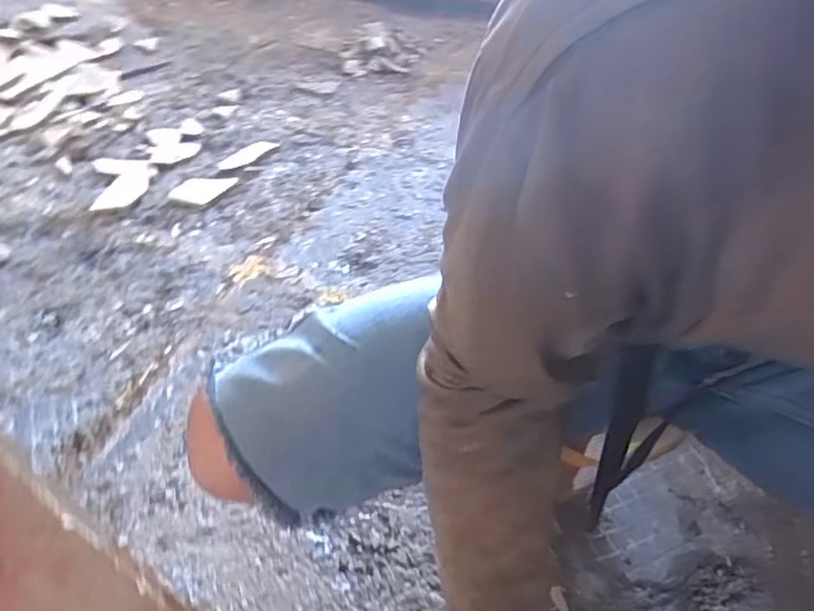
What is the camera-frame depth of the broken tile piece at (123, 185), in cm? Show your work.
Edges: (94, 169), (157, 169)
Actual span parallel to the image plane ~ 12.0 cm
Span in the image = 157 - 94 = 63 px
Focal length ~ 620 px
Depth = focal length * actual span / span in the image = 620 * 12.0 / 63 = 118.1 cm
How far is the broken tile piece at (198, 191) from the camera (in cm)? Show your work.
Edges: (167, 197), (238, 179)
Actual span parallel to the image plane ~ 13.8 cm
Span in the image = sqrt((238 - 167)**2 + (197 - 179)**2) = 73 px
Depth = focal length * actual span / span in the image = 620 * 13.8 / 73 = 117.2 cm
